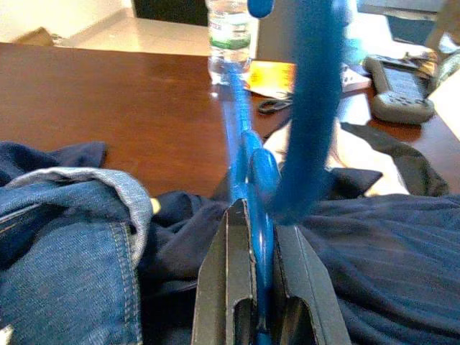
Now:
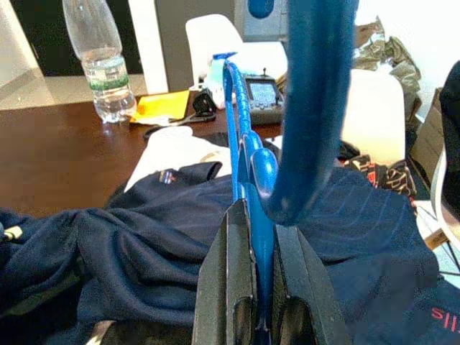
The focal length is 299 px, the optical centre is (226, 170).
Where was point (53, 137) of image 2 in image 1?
[162, 90]
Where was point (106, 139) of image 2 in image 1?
[213, 103]
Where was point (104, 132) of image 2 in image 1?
[212, 94]
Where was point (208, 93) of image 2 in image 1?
hidden
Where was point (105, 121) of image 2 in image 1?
[215, 82]
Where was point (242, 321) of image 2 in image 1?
on the gripper
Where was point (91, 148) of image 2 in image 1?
[201, 111]
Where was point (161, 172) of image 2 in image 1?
hidden
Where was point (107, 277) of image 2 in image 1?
hidden
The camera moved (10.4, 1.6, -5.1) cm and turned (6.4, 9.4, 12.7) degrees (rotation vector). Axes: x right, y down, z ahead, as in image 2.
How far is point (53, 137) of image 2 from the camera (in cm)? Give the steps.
Match in image 1: (162, 90)
Lens distortion: small
With the camera's turn undone = (162, 90) rotated by (-6.4, -9.4, -12.7) degrees = (97, 143)
Parallax in x = 97 − 53 = 44 px
Pixels from centre = 97 − 226 = -129 px
Depth = (focal length × move right − pixels from centre × move ahead) ÷ parallax = (299 × 10.4 − (-129) × (-5.1)) ÷ 44 = (3109.6 − 657.9) ÷ 44 = 2451.7 ÷ 44 = 55.7 cm
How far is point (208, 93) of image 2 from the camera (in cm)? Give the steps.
Match in image 1: hidden, so can't triangulate
Estimated depth ≈ 59.8 cm
